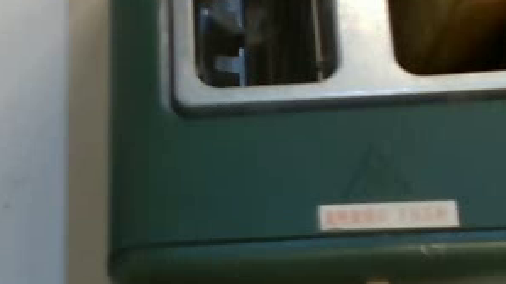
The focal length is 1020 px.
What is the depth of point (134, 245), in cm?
23.9
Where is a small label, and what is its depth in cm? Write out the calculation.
Location: (369, 215)
Edge pixels: (318, 218), (457, 214)
Apparent span = sqrt((457 - 318)**2 + (218 - 214)**2) = 139 px
Physical span ~ 3.0 cm
Depth = focal length * physical span / apparent span = 1020 * 3.0 / 139 = 22.0 cm
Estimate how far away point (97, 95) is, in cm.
43.7
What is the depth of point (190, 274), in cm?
23.7
